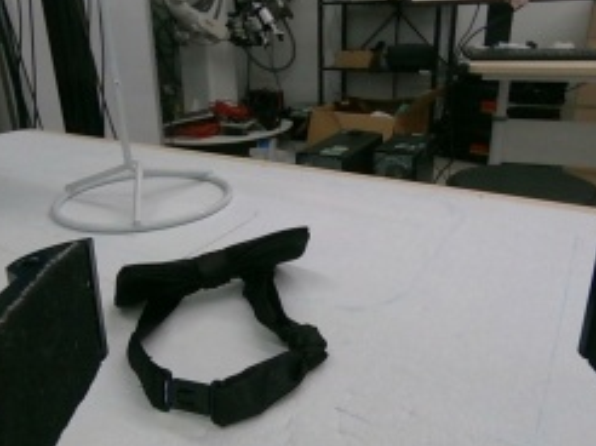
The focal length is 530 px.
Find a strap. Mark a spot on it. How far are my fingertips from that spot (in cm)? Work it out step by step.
Where the fingertips would meet: pixel (327, 269), depth ≈ 11.2 cm
Strap: pixel (233, 398), depth ≈ 18.4 cm
Forward = object depth − fingertip depth = 18.4 − 11.2 = 7.2 cm
Right of the fingertips ≈ -2.7 cm
Down from the fingertips ≈ 4.9 cm
Straight-line distance = √(forward² + right² + down²) = √(7.2² + (-2.7)² + 4.9²) = 9.1 cm
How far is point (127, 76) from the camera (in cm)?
261.8
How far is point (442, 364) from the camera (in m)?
0.215
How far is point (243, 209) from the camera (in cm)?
39.1
